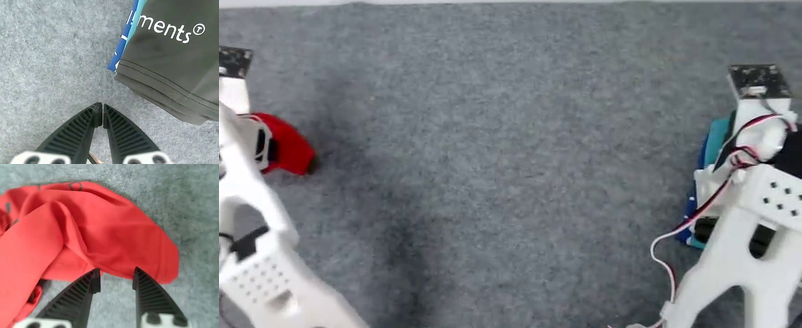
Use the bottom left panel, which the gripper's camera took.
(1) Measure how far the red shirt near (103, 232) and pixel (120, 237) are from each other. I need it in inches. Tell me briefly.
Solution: 0.6 in or so.
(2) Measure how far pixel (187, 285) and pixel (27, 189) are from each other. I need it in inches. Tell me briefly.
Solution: 7.7 in or so.
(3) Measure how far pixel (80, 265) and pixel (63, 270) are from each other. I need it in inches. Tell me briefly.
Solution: 0.8 in or so.
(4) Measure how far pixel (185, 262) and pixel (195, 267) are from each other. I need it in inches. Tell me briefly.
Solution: 0.4 in or so.
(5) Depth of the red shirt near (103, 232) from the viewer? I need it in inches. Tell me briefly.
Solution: Depth: 5.6 in.
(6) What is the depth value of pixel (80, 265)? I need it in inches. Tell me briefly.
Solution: 6.0 in from the camera.
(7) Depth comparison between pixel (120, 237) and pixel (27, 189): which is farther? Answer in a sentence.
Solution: Pixel (27, 189) is more distant.
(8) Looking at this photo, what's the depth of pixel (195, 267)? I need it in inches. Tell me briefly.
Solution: 5.9 in or so.
